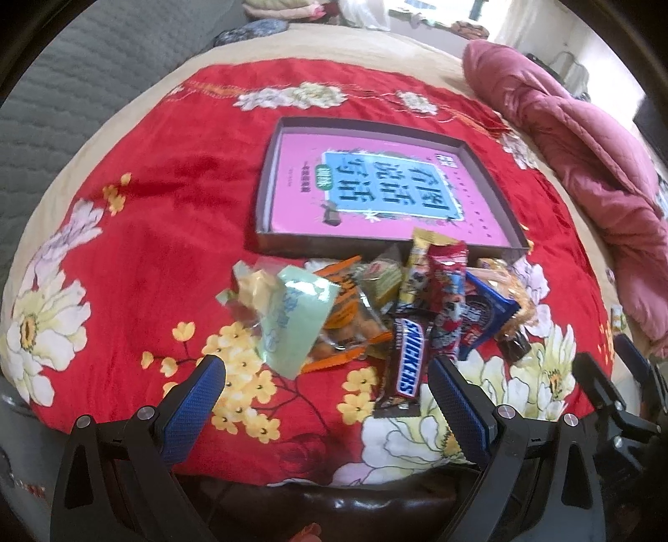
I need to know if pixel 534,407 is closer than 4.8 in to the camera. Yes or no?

no

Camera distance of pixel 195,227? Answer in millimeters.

230 mm or so.

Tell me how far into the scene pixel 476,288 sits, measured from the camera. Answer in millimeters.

It's roughly 187 mm from the lens.

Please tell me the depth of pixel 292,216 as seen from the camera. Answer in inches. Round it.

About 10 in.

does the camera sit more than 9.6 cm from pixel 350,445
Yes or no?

yes

